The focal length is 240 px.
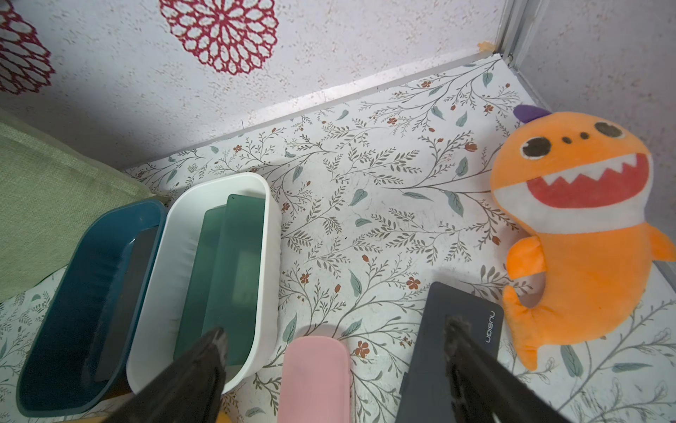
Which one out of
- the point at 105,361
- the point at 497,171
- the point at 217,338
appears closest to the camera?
the point at 217,338

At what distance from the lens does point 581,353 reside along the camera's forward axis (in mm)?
220

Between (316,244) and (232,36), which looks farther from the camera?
(232,36)

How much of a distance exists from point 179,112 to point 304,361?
1.655 ft

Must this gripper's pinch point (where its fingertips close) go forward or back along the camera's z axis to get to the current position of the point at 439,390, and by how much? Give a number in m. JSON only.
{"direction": "forward", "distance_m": 0.123}

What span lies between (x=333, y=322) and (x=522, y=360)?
0.616 feet

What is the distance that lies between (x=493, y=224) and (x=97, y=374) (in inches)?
20.79

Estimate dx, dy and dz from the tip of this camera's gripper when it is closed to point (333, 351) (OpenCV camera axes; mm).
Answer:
(-3, 101, 170)

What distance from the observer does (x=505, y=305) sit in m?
0.235

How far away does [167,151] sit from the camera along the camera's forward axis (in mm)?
560

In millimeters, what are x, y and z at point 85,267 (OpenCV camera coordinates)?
(-388, 87, 366)

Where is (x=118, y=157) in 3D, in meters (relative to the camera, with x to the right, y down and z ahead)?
(-0.513, -0.110, 0.557)

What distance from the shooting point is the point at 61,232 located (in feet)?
1.216

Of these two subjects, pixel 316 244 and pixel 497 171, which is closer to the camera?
pixel 497 171

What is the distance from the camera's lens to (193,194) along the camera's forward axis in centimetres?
35.8

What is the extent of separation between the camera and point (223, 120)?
51.6 centimetres

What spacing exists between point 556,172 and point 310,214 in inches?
11.14

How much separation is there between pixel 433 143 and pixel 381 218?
0.460 ft

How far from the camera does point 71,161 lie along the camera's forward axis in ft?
1.120

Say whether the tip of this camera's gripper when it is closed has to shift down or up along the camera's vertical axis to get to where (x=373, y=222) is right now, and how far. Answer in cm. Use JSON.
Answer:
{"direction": "up", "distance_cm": 3.0}

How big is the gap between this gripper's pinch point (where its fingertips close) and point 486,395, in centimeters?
5.1

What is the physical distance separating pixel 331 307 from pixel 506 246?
0.219 metres

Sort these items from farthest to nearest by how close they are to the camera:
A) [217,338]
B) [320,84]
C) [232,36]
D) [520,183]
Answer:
[320,84]
[232,36]
[520,183]
[217,338]

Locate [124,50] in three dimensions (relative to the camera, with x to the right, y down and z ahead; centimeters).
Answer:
(-35.0, -24.1, 39.0)

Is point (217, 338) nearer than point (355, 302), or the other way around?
point (217, 338)

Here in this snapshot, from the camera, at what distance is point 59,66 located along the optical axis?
1.294 ft

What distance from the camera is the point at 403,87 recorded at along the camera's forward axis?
429 millimetres
